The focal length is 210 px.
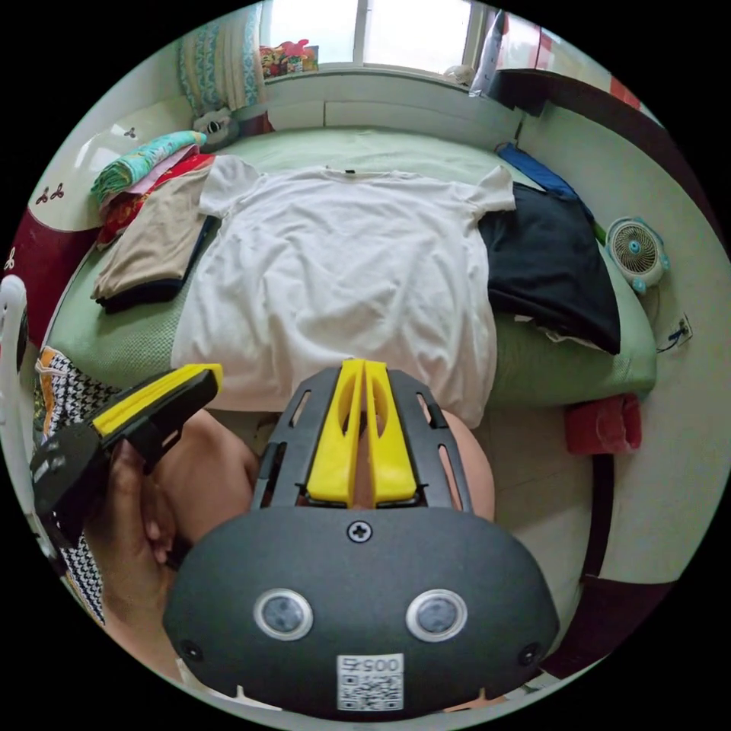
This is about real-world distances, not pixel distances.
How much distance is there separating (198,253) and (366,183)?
0.380 m

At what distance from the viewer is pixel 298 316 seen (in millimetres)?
233

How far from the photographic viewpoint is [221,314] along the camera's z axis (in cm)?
24.5

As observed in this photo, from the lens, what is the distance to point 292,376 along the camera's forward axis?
239 mm

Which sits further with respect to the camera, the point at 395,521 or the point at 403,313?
the point at 403,313

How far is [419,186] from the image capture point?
0.354 metres

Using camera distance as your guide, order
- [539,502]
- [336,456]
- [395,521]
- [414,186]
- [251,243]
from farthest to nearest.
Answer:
[539,502], [414,186], [251,243], [336,456], [395,521]

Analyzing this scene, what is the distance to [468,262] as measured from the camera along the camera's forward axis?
10.29 inches

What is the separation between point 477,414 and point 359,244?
1.003ft

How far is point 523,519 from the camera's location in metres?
0.575

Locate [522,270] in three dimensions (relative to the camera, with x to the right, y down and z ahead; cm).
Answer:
(21.3, -13.8, 22.7)

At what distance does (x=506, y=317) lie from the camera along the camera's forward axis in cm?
24.4

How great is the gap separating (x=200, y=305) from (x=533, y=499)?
1.146 m

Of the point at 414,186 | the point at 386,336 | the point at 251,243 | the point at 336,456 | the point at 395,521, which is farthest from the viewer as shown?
the point at 414,186

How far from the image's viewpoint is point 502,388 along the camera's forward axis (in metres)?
0.262

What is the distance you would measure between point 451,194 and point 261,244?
378 mm

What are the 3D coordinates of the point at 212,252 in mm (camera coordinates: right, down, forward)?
(-265, -204, 275)

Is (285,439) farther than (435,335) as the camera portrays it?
No

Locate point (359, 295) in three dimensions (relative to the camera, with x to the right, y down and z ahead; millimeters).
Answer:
(-10, -90, 244)

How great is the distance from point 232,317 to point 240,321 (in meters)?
0.016

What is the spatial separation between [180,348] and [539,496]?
116.6 cm

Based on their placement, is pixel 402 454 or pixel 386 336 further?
pixel 386 336

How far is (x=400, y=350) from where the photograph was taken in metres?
0.243
